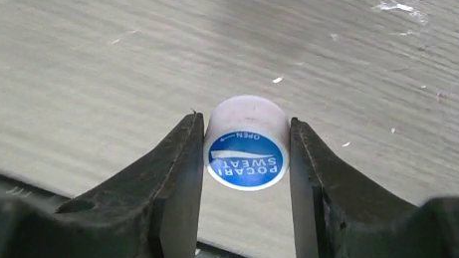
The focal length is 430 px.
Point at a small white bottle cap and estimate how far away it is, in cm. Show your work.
Location: (245, 146)
Endpoints: (245, 190), (247, 96)
Size in pixels = sqrt((247 - 245)^2 + (190 - 96)^2) = 94 px
True size: about 3.1 cm
Depth = focal length * true size / size in pixels = 430 * 3.1 / 94 = 14.2 cm
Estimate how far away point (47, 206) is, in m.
0.266
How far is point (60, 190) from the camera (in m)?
0.258
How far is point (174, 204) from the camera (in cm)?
9.7
